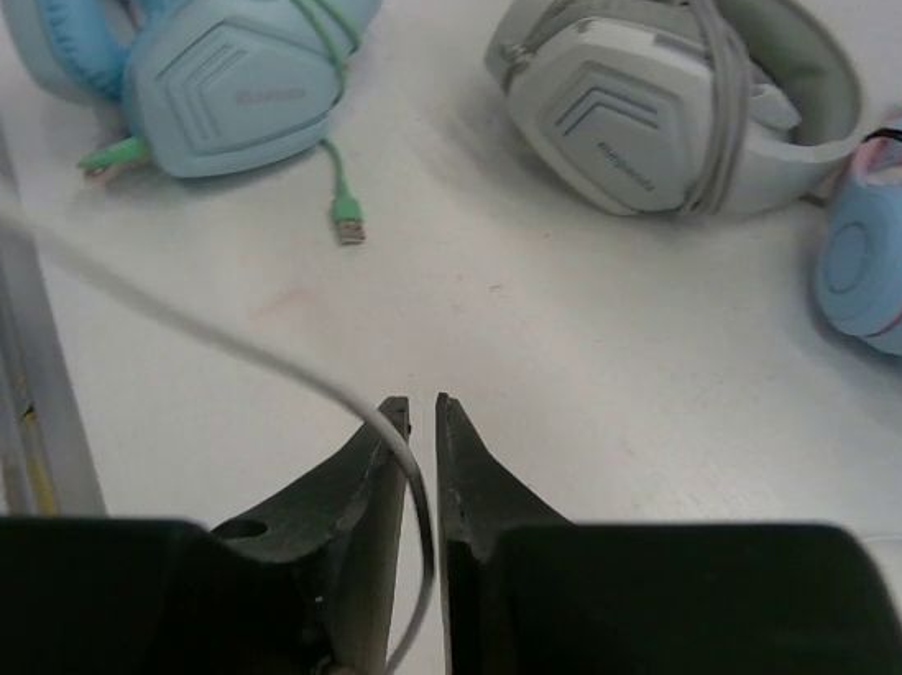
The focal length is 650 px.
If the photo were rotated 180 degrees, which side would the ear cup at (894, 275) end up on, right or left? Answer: Left
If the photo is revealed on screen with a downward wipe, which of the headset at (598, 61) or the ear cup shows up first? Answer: The headset
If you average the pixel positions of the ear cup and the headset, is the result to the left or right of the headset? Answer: Right
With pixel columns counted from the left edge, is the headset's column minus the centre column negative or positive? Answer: Positive
